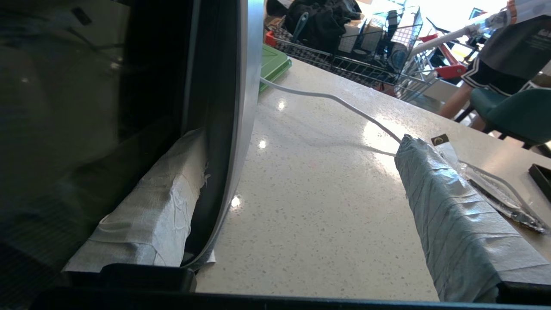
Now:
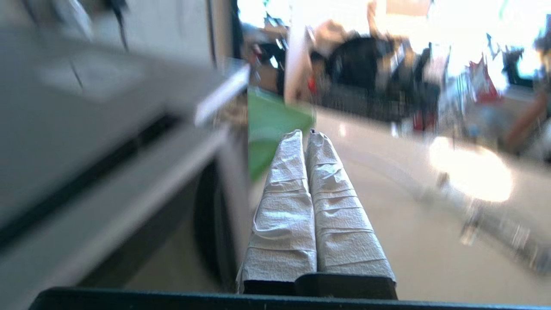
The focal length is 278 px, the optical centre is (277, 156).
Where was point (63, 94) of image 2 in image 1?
out of view
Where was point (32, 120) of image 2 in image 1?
out of view
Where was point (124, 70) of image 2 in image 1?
out of view
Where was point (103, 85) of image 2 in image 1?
out of view
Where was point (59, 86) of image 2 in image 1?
out of view
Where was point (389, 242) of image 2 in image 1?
[387, 210]
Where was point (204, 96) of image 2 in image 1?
out of view
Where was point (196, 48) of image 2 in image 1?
out of view
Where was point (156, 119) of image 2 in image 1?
out of view
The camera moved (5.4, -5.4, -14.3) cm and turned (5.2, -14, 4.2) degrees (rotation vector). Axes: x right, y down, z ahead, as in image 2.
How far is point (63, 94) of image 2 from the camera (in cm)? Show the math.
In image 1: out of view, so can't triangulate
Depth ≈ 22.0 cm
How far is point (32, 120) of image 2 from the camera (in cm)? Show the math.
In image 1: out of view, so can't triangulate
Depth ≈ 19.0 cm
